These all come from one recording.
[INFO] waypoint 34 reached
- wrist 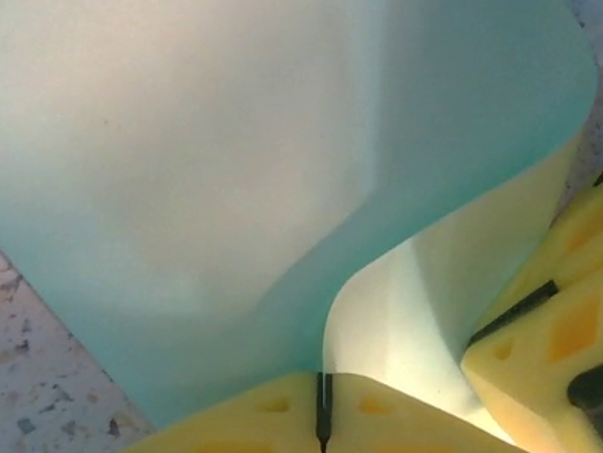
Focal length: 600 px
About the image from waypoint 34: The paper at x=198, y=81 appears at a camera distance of 86 millimetres.
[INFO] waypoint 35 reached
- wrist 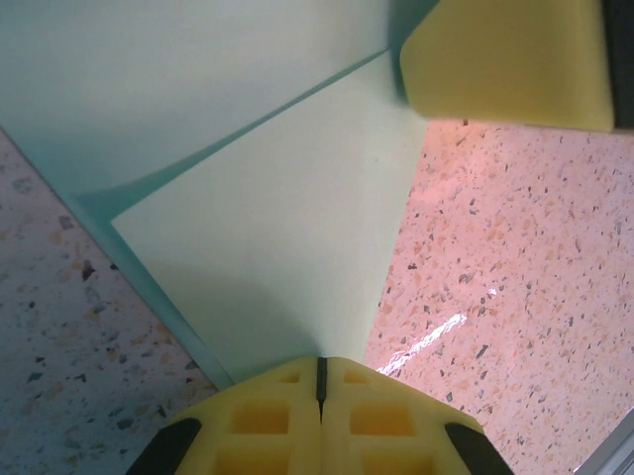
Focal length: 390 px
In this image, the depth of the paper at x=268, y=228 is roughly 81 millimetres.
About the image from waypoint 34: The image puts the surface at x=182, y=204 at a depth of 88 millimetres.
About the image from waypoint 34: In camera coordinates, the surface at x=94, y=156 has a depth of 83 millimetres.
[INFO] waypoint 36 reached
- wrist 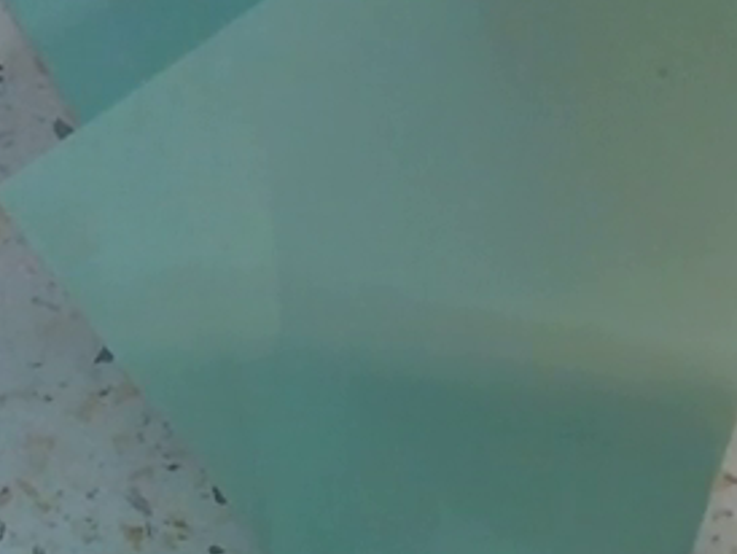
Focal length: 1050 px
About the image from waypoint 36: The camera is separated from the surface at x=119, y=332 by 113 millimetres.
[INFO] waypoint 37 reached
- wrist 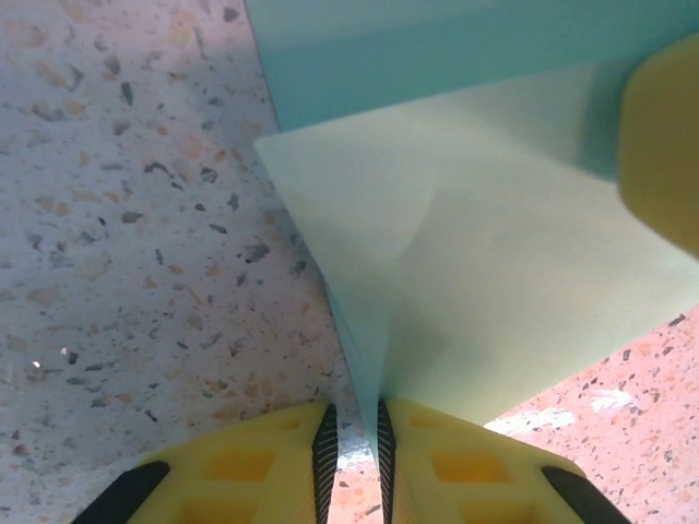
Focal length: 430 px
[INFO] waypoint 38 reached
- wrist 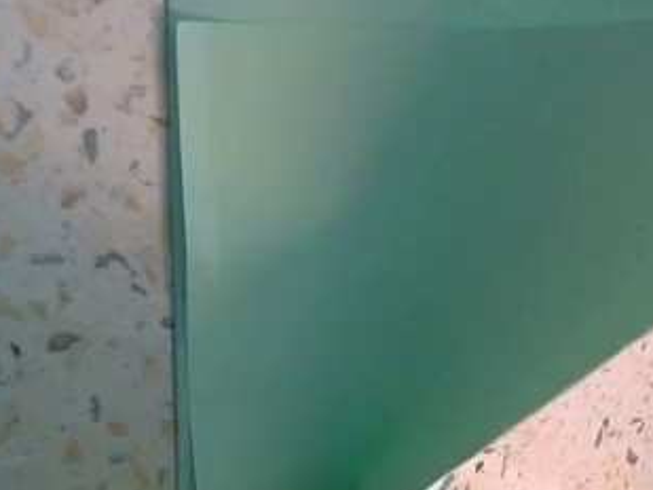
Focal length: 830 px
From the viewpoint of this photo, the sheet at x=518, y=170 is 107 millimetres away.
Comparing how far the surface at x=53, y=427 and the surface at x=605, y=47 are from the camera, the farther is the surface at x=605, y=47.
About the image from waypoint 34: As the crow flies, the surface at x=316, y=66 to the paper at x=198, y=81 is 18 millimetres.
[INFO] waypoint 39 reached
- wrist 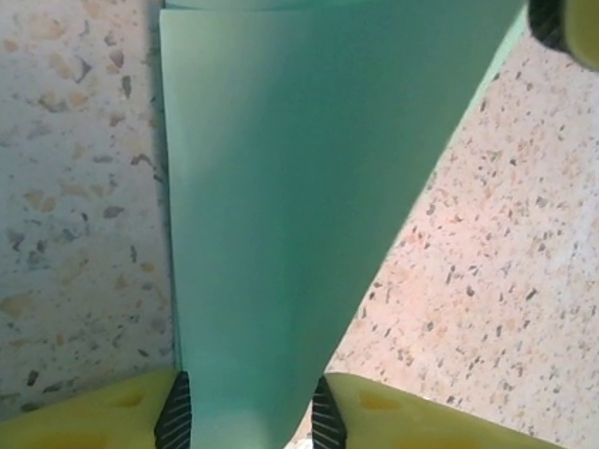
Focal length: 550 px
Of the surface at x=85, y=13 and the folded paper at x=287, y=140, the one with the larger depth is the folded paper at x=287, y=140.
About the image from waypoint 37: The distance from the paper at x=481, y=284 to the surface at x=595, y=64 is 49 millimetres.
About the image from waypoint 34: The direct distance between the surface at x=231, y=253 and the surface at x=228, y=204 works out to 7 millimetres.
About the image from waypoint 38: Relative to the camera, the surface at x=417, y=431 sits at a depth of 104 millimetres.
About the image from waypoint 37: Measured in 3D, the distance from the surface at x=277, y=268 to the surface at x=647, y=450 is 132 millimetres.
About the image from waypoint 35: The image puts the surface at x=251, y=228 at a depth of 79 millimetres.
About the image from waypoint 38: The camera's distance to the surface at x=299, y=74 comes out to 91 millimetres.
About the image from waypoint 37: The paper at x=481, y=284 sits 90 millimetres from the camera.
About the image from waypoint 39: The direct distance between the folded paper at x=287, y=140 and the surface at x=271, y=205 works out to 12 millimetres.
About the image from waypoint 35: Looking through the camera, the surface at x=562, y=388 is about 152 millimetres away.
